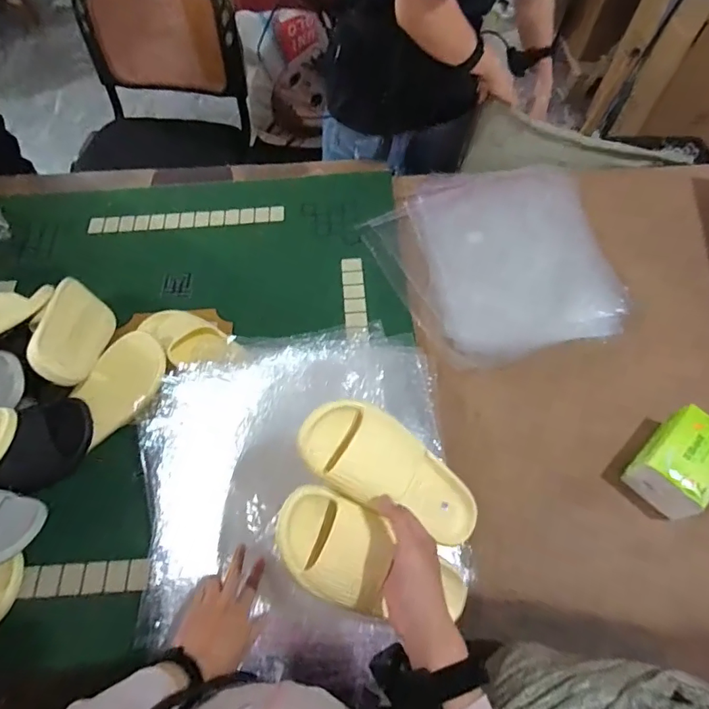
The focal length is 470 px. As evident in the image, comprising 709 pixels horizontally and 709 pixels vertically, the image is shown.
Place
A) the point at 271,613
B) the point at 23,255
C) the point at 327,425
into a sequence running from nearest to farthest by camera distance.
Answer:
1. the point at 327,425
2. the point at 271,613
3. the point at 23,255

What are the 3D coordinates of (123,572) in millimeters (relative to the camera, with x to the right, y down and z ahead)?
(-315, 297, 644)

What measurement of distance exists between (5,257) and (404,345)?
77.6 cm

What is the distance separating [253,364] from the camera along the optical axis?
749 millimetres

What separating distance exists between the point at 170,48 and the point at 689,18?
1.99m

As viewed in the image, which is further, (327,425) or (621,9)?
(621,9)

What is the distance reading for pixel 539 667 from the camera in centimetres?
49.4

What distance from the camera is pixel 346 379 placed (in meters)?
0.73

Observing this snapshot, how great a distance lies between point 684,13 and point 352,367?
5.079 feet

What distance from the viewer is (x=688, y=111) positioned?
5.085ft

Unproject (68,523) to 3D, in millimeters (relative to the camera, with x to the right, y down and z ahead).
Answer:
(-407, 241, 673)

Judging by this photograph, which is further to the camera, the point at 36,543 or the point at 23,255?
the point at 23,255

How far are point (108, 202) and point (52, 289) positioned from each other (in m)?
0.26

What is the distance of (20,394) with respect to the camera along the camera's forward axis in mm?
661

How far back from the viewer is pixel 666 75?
1487 mm

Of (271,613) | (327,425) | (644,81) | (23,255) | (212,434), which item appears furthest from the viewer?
(644,81)

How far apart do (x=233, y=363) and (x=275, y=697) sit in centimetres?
46.1

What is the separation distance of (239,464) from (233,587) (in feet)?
0.54

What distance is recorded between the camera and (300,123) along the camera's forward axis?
52.55 inches

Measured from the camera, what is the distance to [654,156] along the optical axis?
964 mm

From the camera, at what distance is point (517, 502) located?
69.0cm

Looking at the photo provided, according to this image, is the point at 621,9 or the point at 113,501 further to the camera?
the point at 621,9

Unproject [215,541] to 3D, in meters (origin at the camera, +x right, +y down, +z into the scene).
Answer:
(-0.190, 0.255, 0.644)
